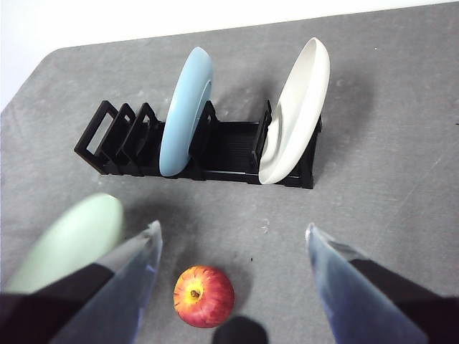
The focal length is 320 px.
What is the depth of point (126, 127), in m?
0.59
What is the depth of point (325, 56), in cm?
35.7
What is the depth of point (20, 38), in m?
0.93
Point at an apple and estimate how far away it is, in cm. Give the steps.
Position in the image: (204, 295)
Edges: (173, 296), (234, 296)
Span in the image = 234 - 173 = 61 px
Real span ≈ 7.3 cm
Depth = focal length × real span / span in the image = 320 × 7.3 / 61 = 38.3 cm
